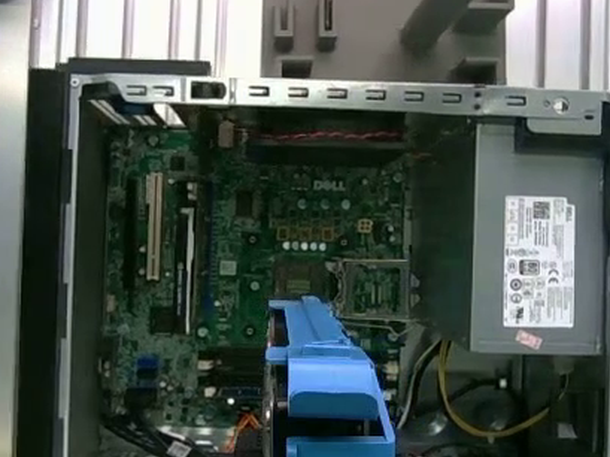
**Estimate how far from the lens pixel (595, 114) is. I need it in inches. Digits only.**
13.7

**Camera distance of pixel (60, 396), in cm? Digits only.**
32.5

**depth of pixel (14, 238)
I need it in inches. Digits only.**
19.3

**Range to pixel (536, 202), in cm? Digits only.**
35.8

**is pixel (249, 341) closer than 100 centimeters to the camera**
Yes

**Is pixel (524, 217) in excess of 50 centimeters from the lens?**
No

